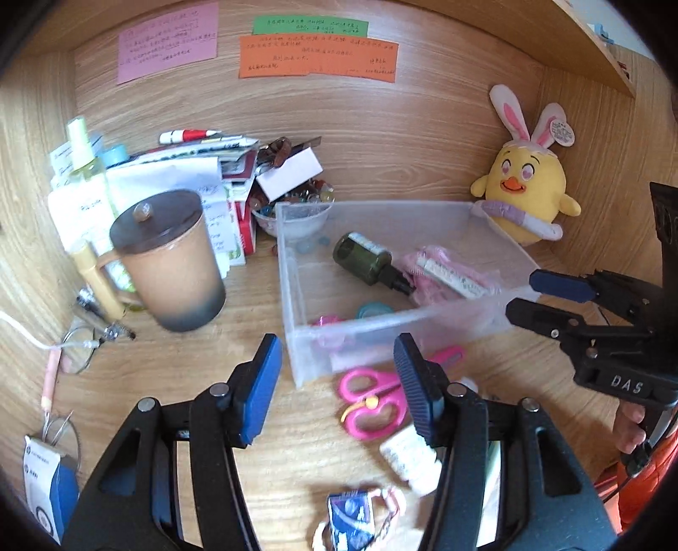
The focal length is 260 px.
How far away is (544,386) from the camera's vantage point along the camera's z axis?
19.0 cm

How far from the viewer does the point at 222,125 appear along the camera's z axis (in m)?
0.28

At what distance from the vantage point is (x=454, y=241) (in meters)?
0.35

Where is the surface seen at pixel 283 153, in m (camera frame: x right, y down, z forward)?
(-0.060, -0.132, 0.259)

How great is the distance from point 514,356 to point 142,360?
0.38 metres

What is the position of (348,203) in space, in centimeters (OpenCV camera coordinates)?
(1.1, -7.6, 27.4)

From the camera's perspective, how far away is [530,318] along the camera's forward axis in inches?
4.92

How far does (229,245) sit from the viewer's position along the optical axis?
0.28 m

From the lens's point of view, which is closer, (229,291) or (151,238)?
(151,238)

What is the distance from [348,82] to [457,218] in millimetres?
236

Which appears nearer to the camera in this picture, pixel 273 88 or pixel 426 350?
pixel 426 350

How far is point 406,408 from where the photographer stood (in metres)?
0.18

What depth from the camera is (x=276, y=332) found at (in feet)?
0.77

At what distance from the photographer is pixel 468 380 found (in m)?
0.20

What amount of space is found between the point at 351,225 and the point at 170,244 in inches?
7.72

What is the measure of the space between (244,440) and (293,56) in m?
0.37

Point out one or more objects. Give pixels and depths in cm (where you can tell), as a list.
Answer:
- dark green bottle (365, 259): 26.1 cm
- clear plastic bin (297, 297)
- yellow plush chick (526, 187): 30.7 cm
- blue tape roll (373, 310)
- white tube (456, 280): 22.0 cm
- brown lidded mug (170, 263): 16.8 cm

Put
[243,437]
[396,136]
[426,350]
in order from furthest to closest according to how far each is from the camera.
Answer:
[396,136] → [426,350] → [243,437]
